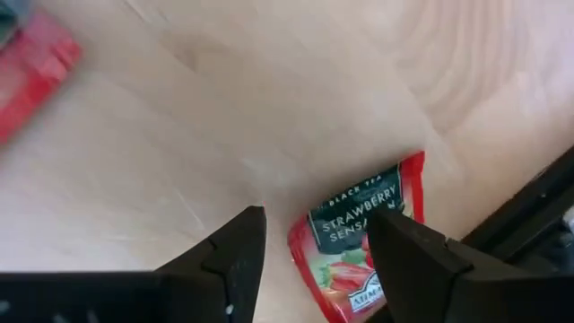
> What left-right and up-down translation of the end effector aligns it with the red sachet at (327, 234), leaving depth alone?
right 0.2in / down 0.6in
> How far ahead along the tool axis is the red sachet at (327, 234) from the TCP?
0.4in
